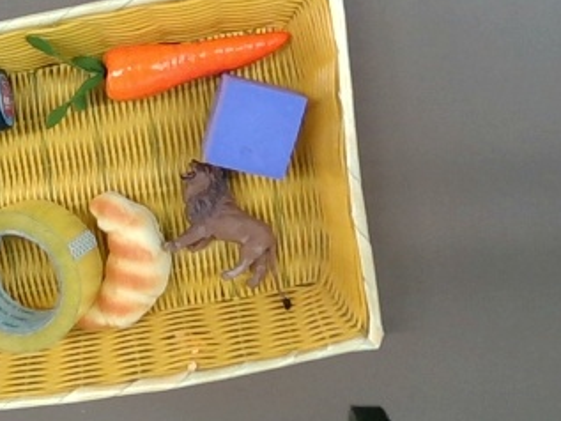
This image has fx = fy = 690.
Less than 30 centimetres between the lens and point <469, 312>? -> no
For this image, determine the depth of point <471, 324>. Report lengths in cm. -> 61.0 centimetres
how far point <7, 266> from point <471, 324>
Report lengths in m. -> 0.395 metres
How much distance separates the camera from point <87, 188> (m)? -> 0.544 metres
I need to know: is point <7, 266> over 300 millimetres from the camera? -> yes
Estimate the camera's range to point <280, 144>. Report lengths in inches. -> 19.3 inches
